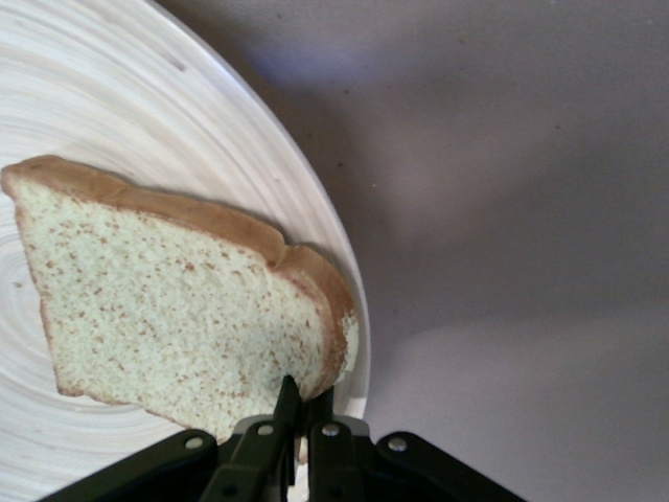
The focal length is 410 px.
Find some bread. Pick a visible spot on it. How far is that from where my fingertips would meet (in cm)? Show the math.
Where the fingertips would meet: at (310, 400), depth ≈ 16.4 cm
Bread: at (179, 303), depth ≈ 14.3 cm
Ahead = object depth - fingertip depth = 14.3 - 16.4 = -2.1 cm
Right of the fingertips ≈ -4.5 cm
Down from the fingertips ≈ -4.2 cm
Distance = sqrt(ahead^2 + right^2 + down^2) = sqrt((-2.1)^2 + (-4.5)^2 + (-4.2)^2) = 6.5 cm
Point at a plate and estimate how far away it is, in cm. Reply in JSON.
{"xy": [104, 114], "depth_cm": 13.9}
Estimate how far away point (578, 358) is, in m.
0.21
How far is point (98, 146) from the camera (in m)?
0.14
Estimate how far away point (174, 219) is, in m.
0.13
